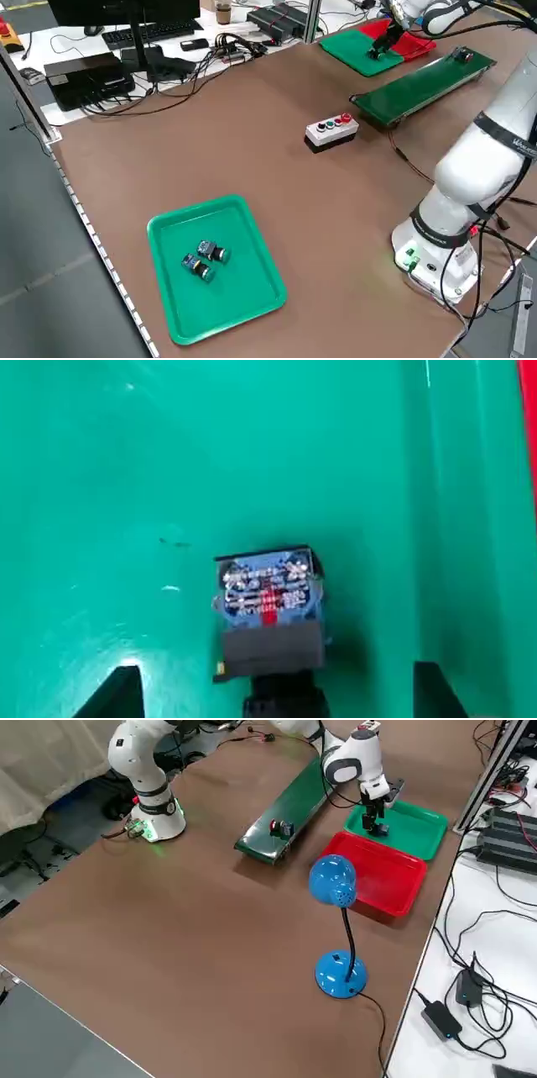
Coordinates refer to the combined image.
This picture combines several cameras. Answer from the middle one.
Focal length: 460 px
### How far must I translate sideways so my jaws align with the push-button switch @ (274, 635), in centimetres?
0.2 to the left

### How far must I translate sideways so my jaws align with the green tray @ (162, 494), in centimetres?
5.2 to the left

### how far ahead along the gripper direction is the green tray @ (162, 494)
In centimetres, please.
4.3

